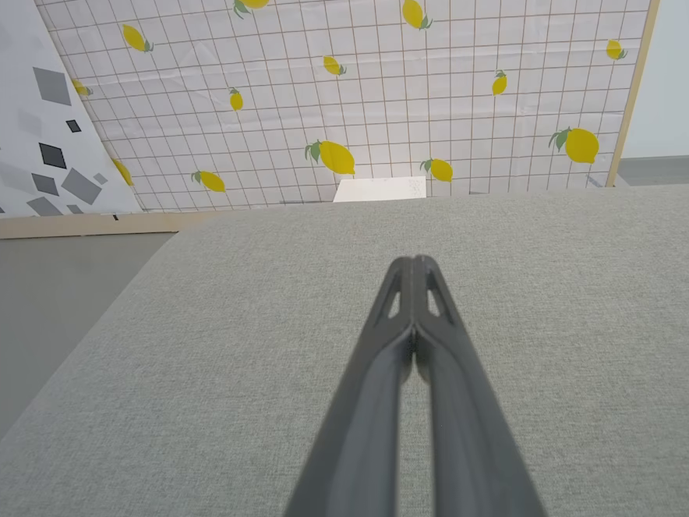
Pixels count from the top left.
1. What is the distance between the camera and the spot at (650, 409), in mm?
199 mm
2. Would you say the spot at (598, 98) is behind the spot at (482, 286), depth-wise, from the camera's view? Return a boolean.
true
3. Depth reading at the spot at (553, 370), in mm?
231 mm
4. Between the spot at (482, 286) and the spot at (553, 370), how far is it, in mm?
88 mm
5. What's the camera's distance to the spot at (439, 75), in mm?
780 mm
